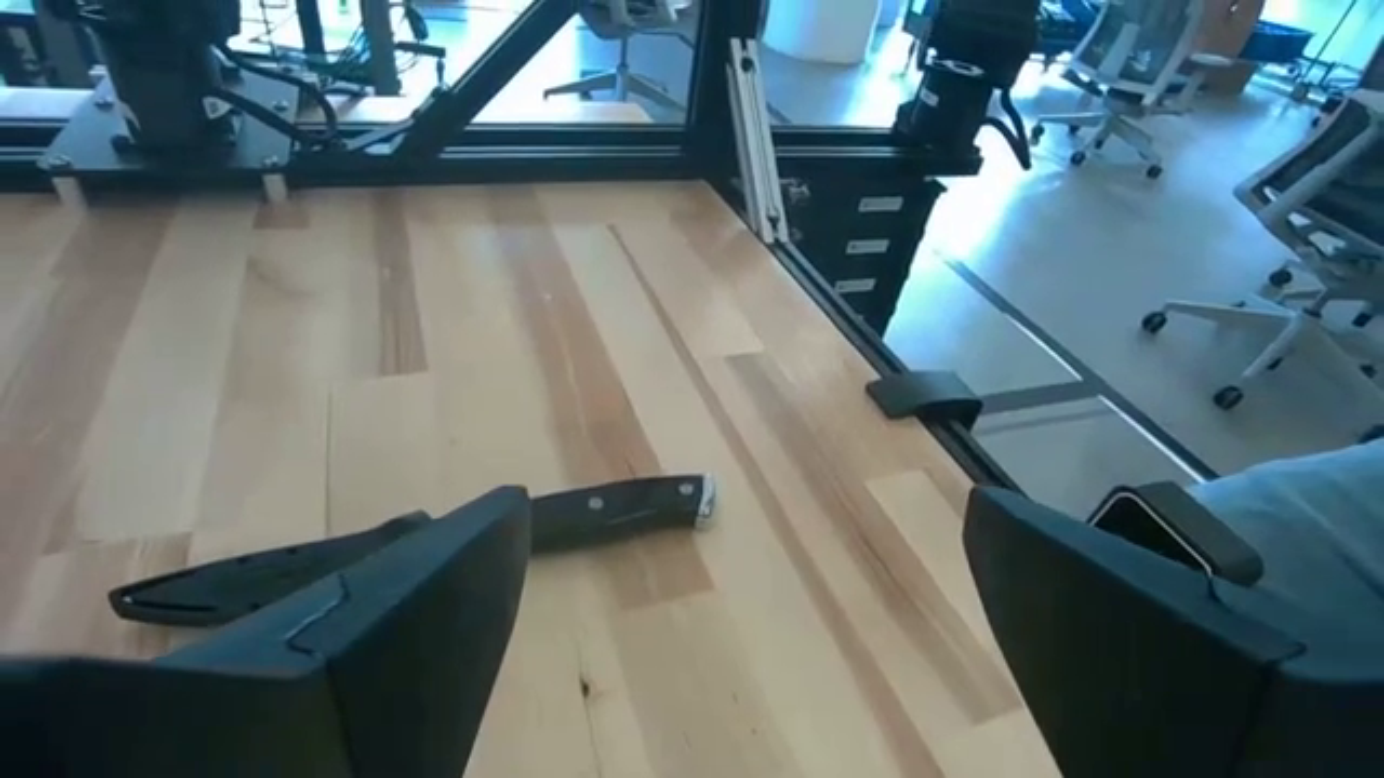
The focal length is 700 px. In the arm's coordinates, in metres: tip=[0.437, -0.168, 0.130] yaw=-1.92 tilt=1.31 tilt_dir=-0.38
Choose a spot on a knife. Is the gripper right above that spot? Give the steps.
Knife: at (204, 595)
Where the gripper would land: below the picture
Offset right in the picture ≈ -0.153 m
Offset up in the picture ≈ 0.063 m
Picture right, in the arm's axes = (cos(yaw), sin(yaw)) = (cos(-1.92), sin(-1.92)) = (-0.342, -0.940)
Picture up, in the arm's axes = (-sin(yaw), cos(yaw)) = (0.940, -0.342)
Move = offset right × picture right + offset up × picture up = -0.153 × (-0.342, -0.940) + 0.063 × (0.940, -0.342) = (0.112, 0.122) m
New position = tip + move = (0.437, -0.168) + (0.112, 0.122) = (0.549, -0.046) m
Distance to move = √(0.112² + 0.122²) = 0.166 m
Lined up (within 0.02 m)? 0.166 ≥ 0.02, so no
